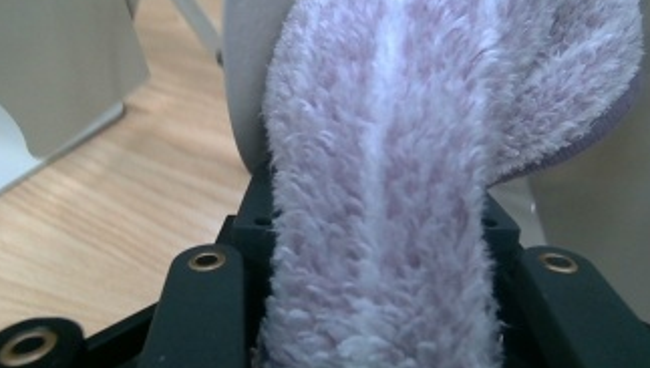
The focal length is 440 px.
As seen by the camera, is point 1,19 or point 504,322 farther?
point 1,19

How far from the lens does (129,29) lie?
22.8cm

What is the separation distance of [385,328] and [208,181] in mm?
169

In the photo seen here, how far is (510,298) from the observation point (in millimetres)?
75

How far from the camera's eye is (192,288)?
0.217 ft

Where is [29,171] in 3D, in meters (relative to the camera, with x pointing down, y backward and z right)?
(-0.006, -0.226, -0.155)

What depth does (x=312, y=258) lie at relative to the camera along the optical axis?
7.4cm

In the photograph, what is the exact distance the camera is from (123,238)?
199 mm

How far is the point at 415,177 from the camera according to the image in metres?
0.074

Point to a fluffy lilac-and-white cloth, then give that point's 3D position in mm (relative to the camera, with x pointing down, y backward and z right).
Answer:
[399,186], at (0, -74, 12)

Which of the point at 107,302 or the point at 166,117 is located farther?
the point at 166,117

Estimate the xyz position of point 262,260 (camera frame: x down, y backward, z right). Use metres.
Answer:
(0.014, -0.080, -0.011)

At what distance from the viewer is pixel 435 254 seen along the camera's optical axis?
7.1 centimetres

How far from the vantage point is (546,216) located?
0.213 metres

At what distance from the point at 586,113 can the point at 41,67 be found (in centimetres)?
21.5

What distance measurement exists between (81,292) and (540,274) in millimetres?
179

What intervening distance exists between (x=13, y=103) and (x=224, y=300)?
7.34 inches

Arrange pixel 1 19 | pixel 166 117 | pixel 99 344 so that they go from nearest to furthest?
pixel 99 344
pixel 1 19
pixel 166 117
